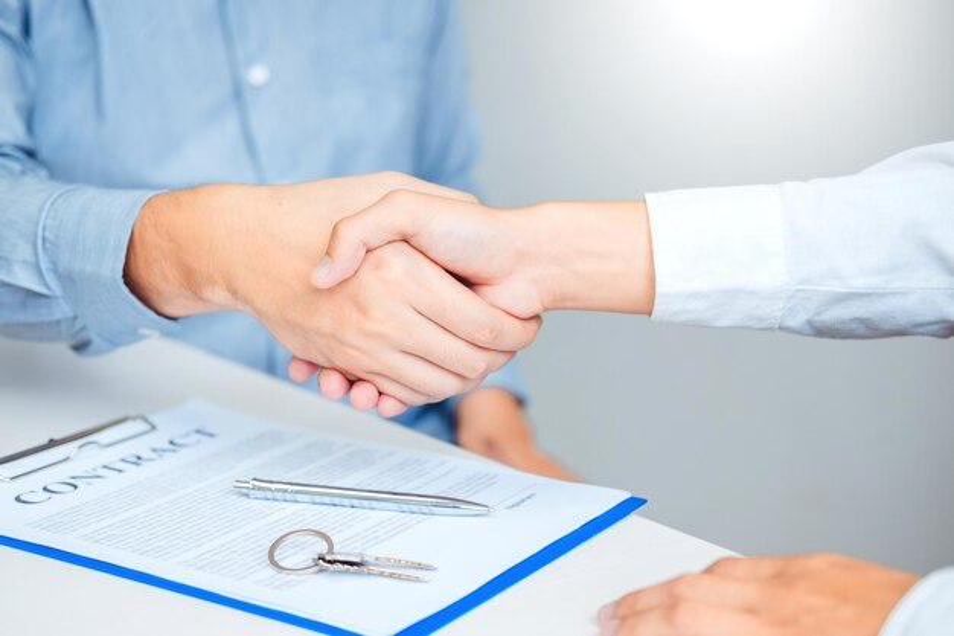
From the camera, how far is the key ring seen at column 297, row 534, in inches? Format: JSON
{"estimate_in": 32.7}
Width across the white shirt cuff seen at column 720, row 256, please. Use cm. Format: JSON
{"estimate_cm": 7.7}
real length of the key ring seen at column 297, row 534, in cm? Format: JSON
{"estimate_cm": 3.1}
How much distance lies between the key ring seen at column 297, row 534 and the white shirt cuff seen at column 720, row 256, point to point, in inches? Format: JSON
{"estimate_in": 11.1}
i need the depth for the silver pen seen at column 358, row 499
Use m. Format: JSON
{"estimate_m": 0.861}
